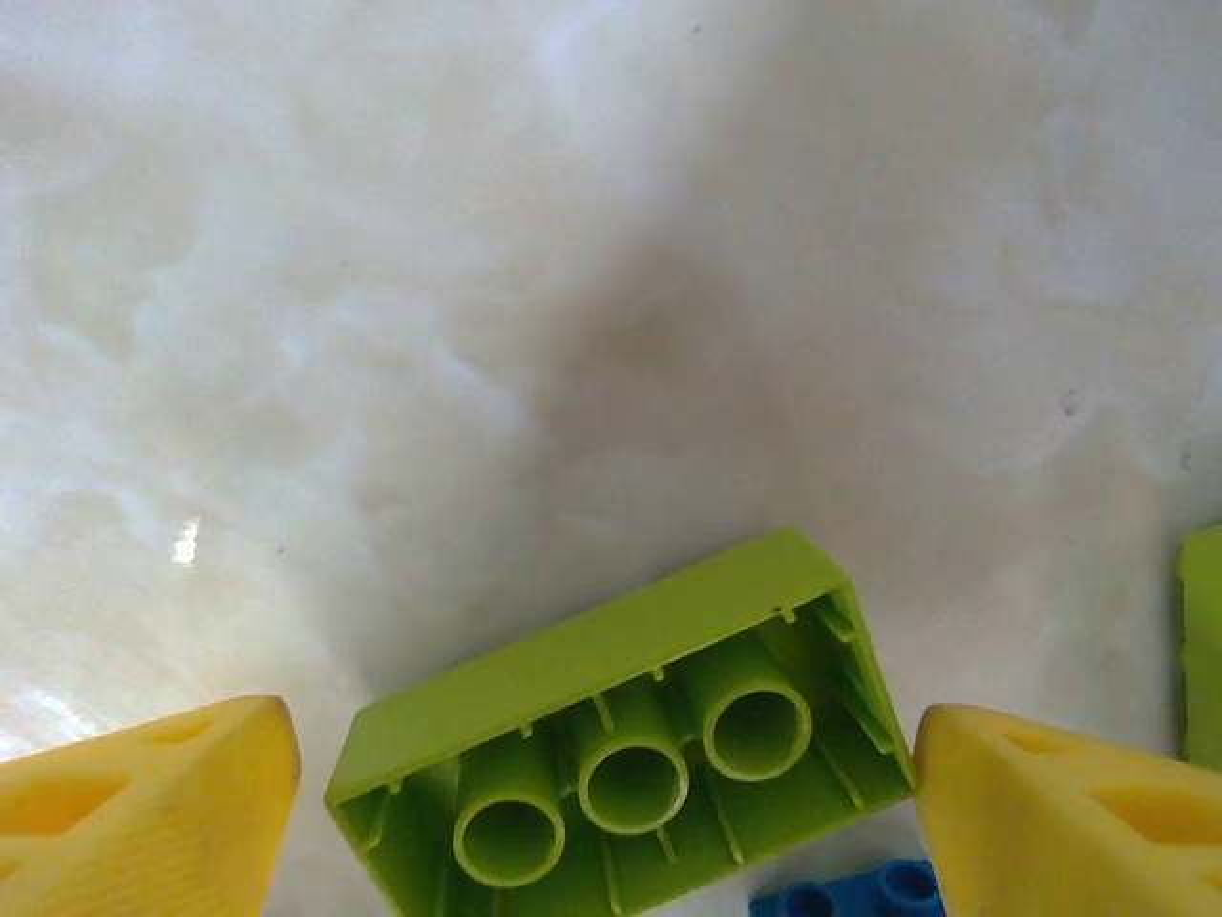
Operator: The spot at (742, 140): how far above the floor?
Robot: It's 0.0cm up.
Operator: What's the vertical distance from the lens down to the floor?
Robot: It's 9.8cm up.
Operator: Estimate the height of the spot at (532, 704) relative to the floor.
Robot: Its height is 1.8cm.
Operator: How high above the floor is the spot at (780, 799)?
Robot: It's 1.6cm up.
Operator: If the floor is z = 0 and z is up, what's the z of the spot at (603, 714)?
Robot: Its height is 1.7cm.
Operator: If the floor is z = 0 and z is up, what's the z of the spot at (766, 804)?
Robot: Its height is 1.6cm.
